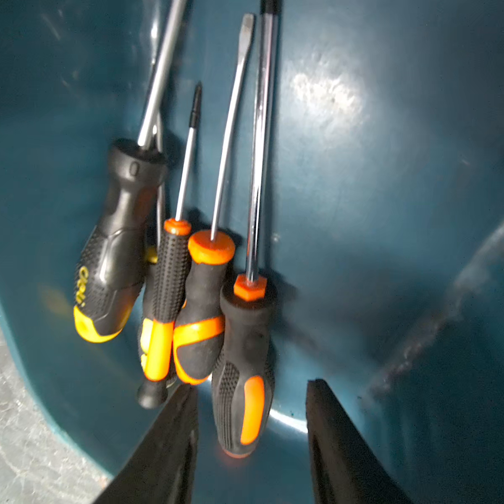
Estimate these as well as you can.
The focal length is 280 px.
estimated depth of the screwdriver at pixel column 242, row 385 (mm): 124
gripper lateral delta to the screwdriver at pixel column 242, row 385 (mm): left 8
